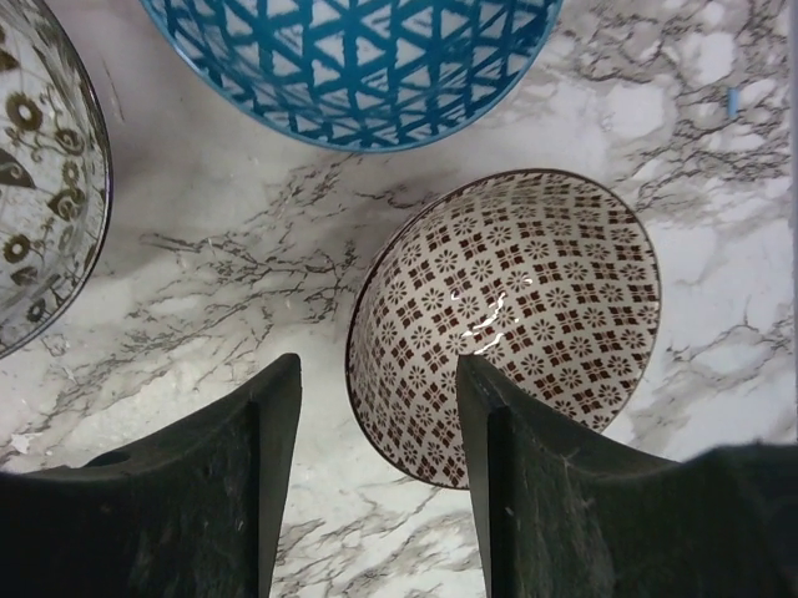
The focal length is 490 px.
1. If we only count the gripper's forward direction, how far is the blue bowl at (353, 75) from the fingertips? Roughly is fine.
Around 8 cm to go.
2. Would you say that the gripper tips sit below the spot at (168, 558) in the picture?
No.
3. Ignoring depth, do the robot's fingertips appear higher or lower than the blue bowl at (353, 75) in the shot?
In the shot, the robot's fingertips appear lower than the blue bowl at (353, 75).
